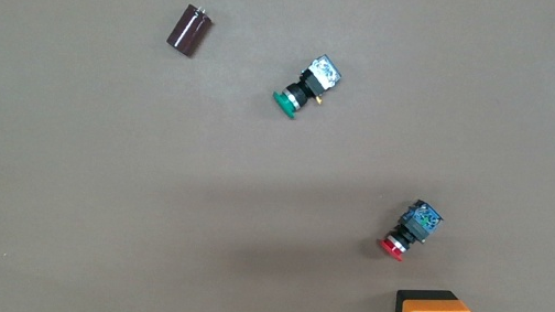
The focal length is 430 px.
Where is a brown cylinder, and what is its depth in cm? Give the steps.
Position in the image: (193, 25)
Edge pixels: (177, 50), (202, 10)
Size in pixels = √((202 − 177)² + (50 − 10)²) = 47 px
Physical size ≈ 5.4 cm
Distance from the camera = focal length × physical size ÷ size in pixels = 430 × 5.4 ÷ 47 = 49.4 cm
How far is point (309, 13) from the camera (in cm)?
50.7
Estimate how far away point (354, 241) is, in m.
0.562
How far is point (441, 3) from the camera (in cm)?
50.6
